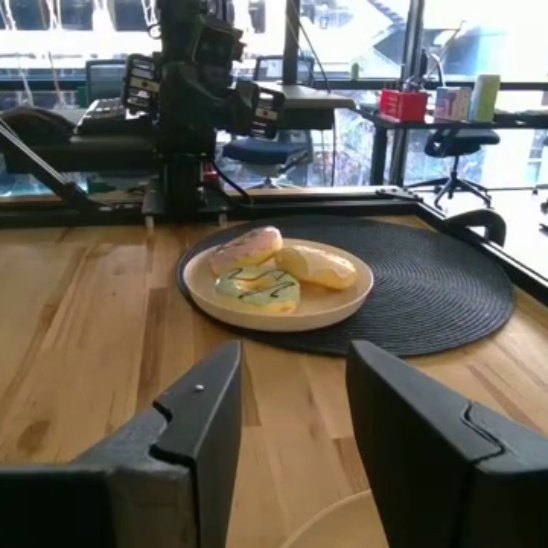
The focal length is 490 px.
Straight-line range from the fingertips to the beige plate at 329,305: 368 mm.
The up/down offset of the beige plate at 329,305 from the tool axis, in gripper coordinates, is 138 mm down.
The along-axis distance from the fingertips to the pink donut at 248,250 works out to 385 mm.
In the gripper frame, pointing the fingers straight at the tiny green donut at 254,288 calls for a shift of 13 mm left and 120 mm down.
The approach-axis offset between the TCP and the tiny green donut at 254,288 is 336 mm.
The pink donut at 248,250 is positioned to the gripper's left.
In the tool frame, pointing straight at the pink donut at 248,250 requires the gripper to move down.
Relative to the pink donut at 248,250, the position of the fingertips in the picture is lower.
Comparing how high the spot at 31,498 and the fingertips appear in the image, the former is lower.
